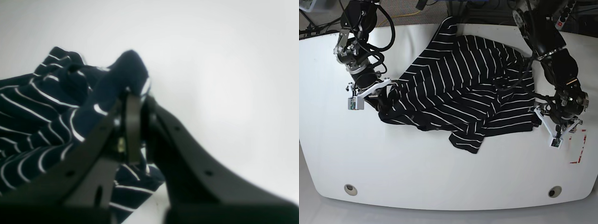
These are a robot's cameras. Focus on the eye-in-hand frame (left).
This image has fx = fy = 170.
Seen from the camera, point x=145, y=212 lies at a depth of 0.191 m.
Of the pair point x=229, y=181 and point x=244, y=133, the one farther out is point x=244, y=133.
For point x=240, y=128 versus point x=178, y=166, the deeper object is point x=240, y=128.
The segment joining point x=244, y=133 and point x=196, y=159 has a length of 0.173 m.
The camera sees point x=202, y=163 at a depth of 0.063 m.
Point x=196, y=159 sits 0.065 m from the camera.
The distance of point x=202, y=163 from point x=145, y=212 is about 0.161 m.
Going straight from point x=229, y=181 to point x=178, y=166 covers 0.020 m.
